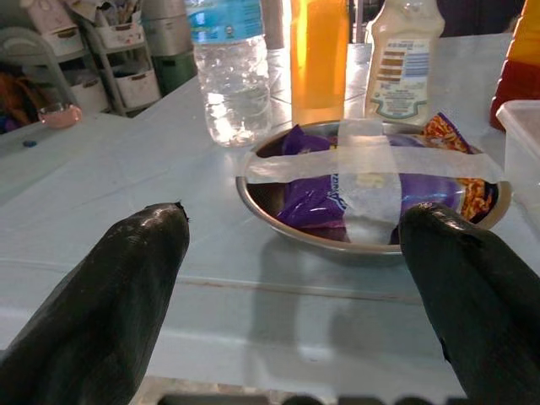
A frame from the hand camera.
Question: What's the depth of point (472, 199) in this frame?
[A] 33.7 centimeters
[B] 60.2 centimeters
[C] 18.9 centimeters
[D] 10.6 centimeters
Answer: [C] 18.9 centimeters

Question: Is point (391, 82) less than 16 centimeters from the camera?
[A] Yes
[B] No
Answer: [B] No

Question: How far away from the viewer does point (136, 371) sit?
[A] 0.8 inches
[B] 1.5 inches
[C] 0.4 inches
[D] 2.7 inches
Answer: [D] 2.7 inches

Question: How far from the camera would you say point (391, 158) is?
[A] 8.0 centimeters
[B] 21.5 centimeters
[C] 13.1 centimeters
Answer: [B] 21.5 centimeters

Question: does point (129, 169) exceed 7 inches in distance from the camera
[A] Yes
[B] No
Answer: [A] Yes

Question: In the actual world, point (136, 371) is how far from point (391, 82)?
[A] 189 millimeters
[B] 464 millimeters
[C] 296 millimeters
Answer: [C] 296 millimeters

